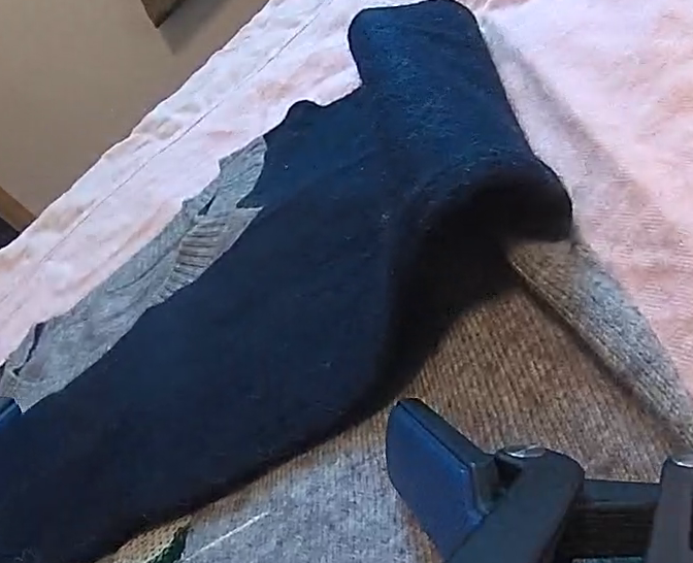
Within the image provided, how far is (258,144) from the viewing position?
0.352 meters

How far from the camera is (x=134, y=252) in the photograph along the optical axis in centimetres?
39.5

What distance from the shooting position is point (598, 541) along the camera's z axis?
0.285ft

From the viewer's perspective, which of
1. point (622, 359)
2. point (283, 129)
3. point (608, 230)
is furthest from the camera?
point (283, 129)

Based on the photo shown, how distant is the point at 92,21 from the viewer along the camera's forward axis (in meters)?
1.244

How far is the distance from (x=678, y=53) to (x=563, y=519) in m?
0.137

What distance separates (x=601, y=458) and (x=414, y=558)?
0.036 meters

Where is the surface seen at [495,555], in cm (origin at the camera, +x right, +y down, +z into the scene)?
(1.6, 2.8, 7.5)

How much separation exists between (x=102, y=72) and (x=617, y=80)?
1255mm

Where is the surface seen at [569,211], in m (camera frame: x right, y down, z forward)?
(0.047, -0.014, 0.155)

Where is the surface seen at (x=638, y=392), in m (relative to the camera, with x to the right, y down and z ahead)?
(0.051, 0.019, 0.126)

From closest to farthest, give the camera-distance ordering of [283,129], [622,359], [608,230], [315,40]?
[622,359] → [608,230] → [283,129] → [315,40]

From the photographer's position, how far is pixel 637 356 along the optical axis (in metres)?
0.130

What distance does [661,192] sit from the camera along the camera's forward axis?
155 mm

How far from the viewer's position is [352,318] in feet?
0.593

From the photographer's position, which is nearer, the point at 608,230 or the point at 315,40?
the point at 608,230

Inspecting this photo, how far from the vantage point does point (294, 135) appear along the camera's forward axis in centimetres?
32.4

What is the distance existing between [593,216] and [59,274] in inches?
15.77

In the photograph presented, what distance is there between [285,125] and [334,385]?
0.653 ft

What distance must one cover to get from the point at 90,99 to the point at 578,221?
51.13 inches

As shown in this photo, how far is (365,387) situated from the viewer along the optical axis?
15.9cm

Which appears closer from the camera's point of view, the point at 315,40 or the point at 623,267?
the point at 623,267
